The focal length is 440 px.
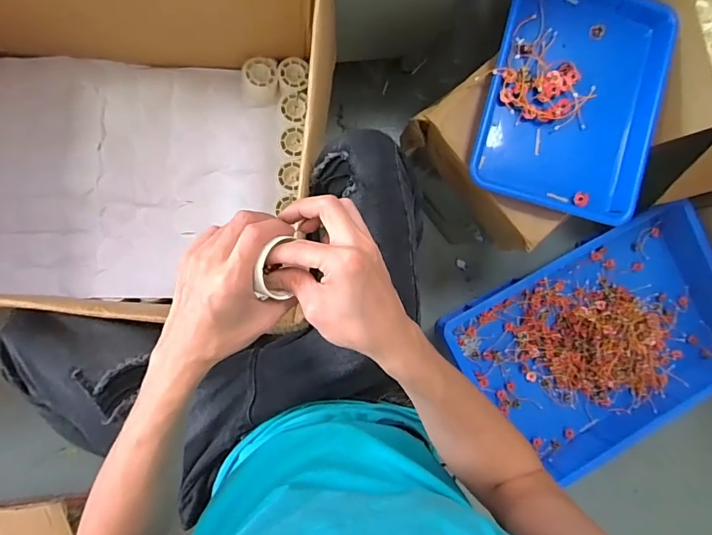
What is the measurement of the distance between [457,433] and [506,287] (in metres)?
0.645

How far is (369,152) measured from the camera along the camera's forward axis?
1.577 feet

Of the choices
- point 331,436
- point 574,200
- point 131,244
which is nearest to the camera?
point 331,436

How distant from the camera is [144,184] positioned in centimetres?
71.0

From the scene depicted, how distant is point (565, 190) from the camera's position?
63.9 centimetres

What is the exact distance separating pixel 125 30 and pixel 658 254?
3.857 feet

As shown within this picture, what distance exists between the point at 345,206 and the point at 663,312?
97.6 centimetres

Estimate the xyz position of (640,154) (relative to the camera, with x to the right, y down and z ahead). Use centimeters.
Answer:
(40.9, -16.2, 62.0)

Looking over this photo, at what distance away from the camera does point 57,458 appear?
99.8cm

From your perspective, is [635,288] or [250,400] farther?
[635,288]

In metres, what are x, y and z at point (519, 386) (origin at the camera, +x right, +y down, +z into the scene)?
(0.362, 0.262, 0.976)

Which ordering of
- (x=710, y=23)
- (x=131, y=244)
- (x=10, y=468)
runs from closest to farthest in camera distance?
(x=131, y=244)
(x=710, y=23)
(x=10, y=468)

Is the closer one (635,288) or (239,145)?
(239,145)

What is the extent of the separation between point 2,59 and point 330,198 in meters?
0.695

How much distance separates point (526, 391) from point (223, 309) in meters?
0.840

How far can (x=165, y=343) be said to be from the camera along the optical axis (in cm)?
35.7

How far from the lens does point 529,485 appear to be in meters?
0.399

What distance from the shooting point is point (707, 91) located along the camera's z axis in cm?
61.6

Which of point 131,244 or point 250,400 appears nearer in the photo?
point 250,400

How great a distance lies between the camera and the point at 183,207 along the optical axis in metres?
0.722

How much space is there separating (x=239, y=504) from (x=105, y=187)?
1.747 feet

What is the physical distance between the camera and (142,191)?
2.326 feet

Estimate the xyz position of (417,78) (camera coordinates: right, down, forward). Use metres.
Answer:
(0.131, -0.405, 0.921)
